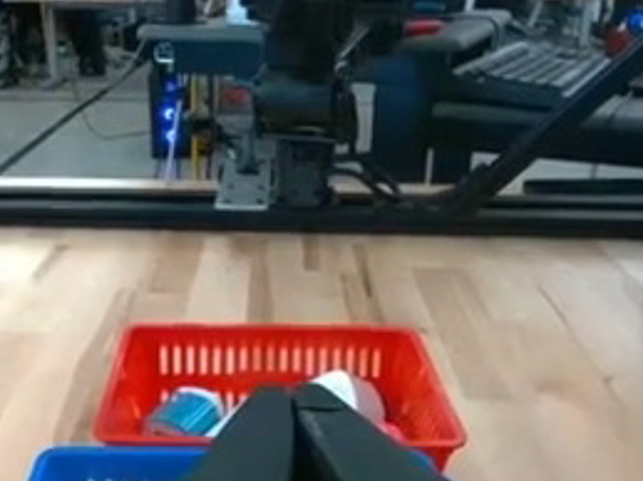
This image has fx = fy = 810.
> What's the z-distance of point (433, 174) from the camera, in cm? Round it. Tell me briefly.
From the lens, point (433, 174) is about 110 cm away.
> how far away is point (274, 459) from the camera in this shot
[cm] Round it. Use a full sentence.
The estimated depth of point (274, 459) from the camera is 8 cm.
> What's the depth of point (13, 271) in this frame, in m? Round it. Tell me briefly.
The camera sees point (13, 271) at a depth of 0.63 m.
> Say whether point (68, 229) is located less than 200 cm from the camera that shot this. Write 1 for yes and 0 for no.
1
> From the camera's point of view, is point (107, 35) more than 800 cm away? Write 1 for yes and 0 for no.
0
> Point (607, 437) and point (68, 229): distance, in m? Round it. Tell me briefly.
The distance separating point (607, 437) and point (68, 229) is roughly 0.49 m.
